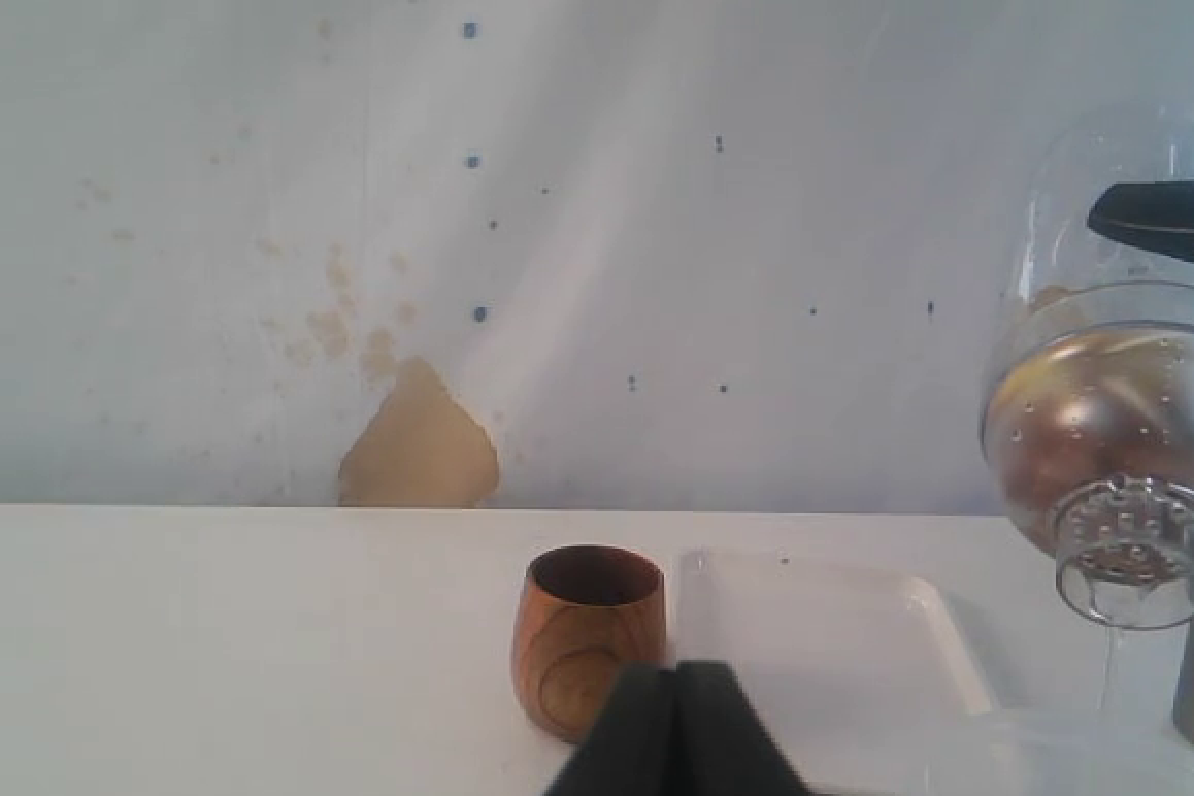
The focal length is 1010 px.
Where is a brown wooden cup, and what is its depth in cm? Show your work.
Pixel: (586, 629)
Edge pixels: (514, 644), (665, 644)
Apparent span = 665 − 514 = 151 px
Actual span ≈ 6.1 cm
Depth = focal length × actual span / apparent span = 1010 × 6.1 / 151 = 40.8 cm
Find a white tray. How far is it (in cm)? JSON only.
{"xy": [867, 629], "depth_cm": 52.7}
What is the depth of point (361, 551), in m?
0.565
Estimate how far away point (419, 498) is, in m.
0.639
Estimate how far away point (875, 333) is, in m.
0.651
